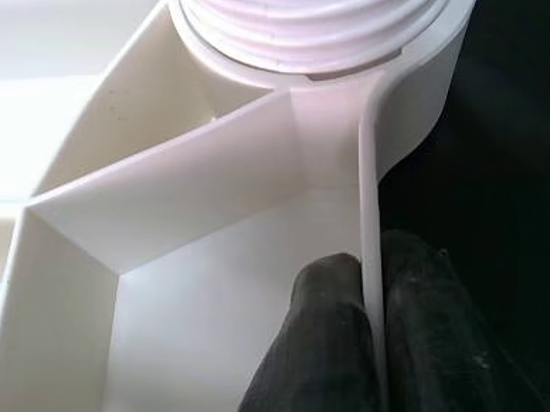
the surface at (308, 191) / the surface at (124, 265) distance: 5 centimetres
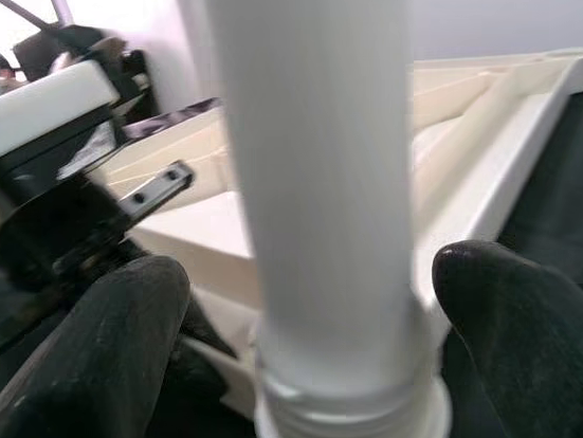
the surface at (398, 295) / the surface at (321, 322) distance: 2 centimetres
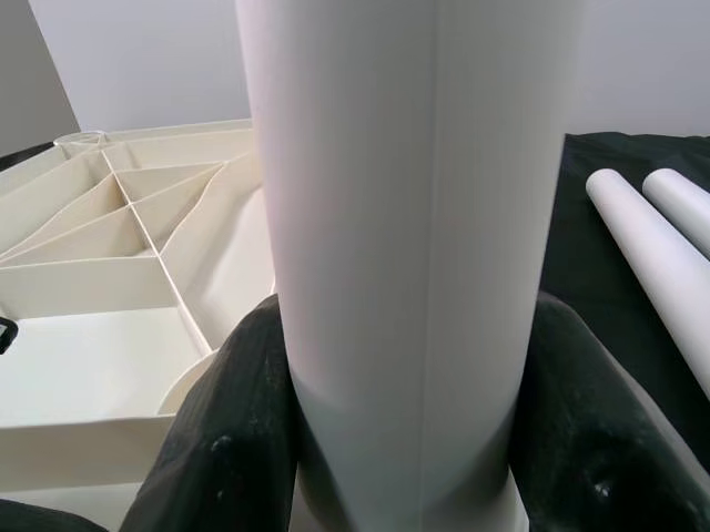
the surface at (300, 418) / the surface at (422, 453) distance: 2 centimetres
